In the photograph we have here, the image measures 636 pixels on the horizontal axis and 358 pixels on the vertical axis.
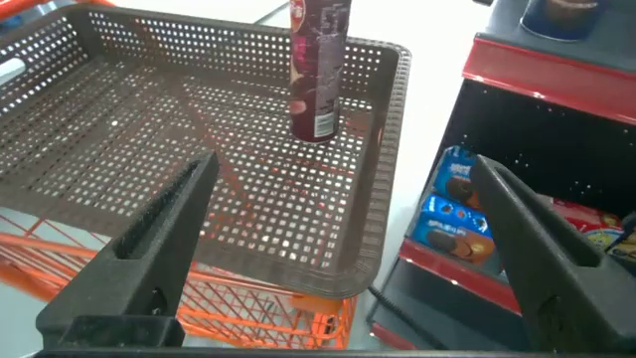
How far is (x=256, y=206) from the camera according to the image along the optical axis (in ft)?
1.200

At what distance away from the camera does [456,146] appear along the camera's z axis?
726mm
